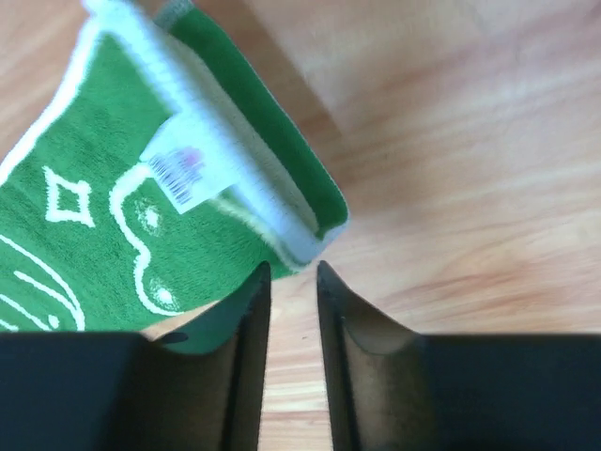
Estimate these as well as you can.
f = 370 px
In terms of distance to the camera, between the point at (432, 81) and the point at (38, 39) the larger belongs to the point at (38, 39).
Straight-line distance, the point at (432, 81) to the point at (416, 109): 1.0cm.
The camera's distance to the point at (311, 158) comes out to 14.5cm.
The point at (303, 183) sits 14.6cm from the camera.
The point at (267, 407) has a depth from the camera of 27.3cm.
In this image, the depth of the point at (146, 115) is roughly 14.8cm.
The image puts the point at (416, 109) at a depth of 12.7cm.
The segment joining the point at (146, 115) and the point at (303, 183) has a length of 7.0cm.
